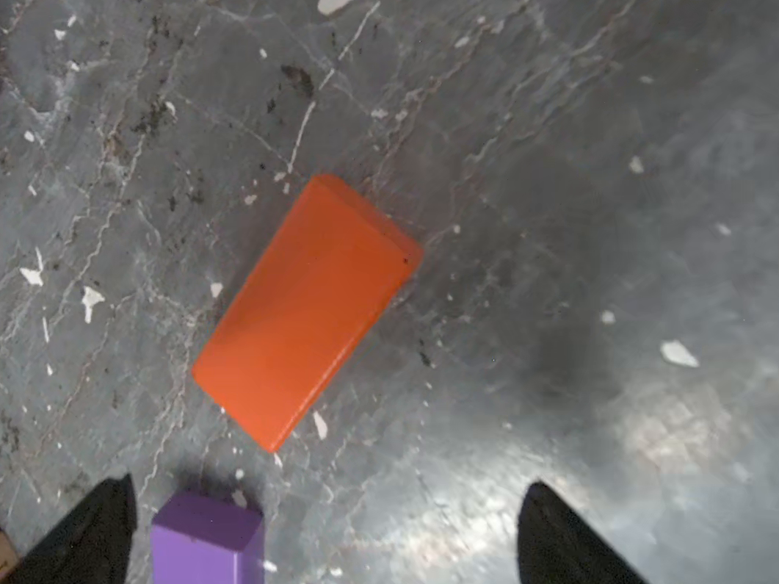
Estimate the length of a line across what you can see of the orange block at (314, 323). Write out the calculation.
Real size ≈ 2.9 cm
Edge pixels: (250, 274), (351, 351)
Apparent size = sqrt((351 - 250)^2 + (351 - 274)^2) = 127 px
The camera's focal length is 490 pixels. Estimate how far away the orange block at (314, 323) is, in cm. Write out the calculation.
Distance = focal length * real size / apparent size = 490 * 2.9 / 127 = 11.2 cm
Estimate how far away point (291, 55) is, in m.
0.12
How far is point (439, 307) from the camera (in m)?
0.12
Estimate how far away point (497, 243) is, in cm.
11.3
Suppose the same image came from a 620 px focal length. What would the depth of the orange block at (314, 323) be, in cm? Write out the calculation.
Distance = focal length * real size / apparent size = 620 * 2.9 / 127 = 14.2 cm
